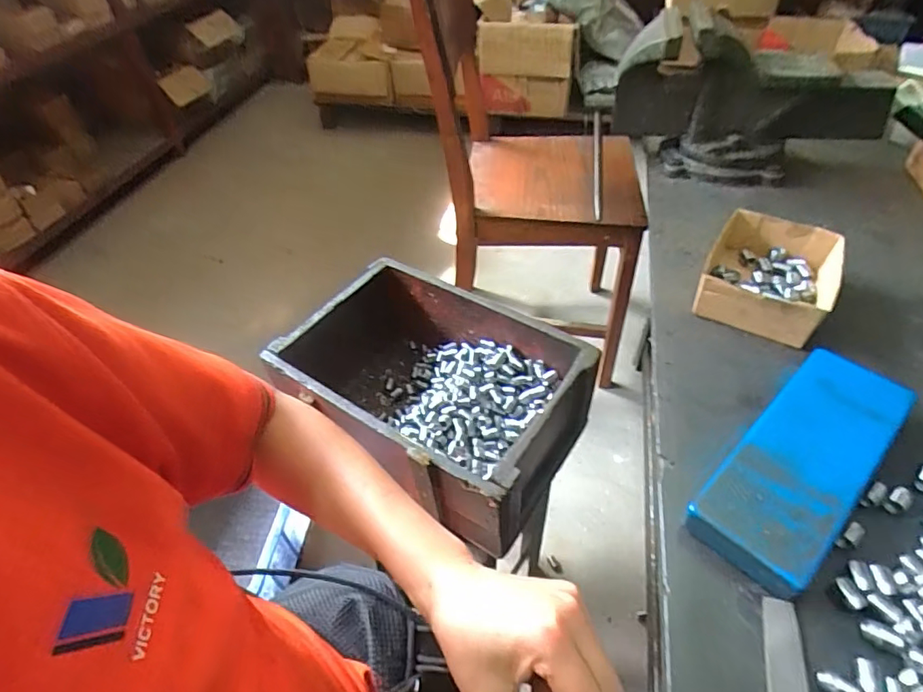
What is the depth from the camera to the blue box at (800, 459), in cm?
44.1
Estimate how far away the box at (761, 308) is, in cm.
59.5
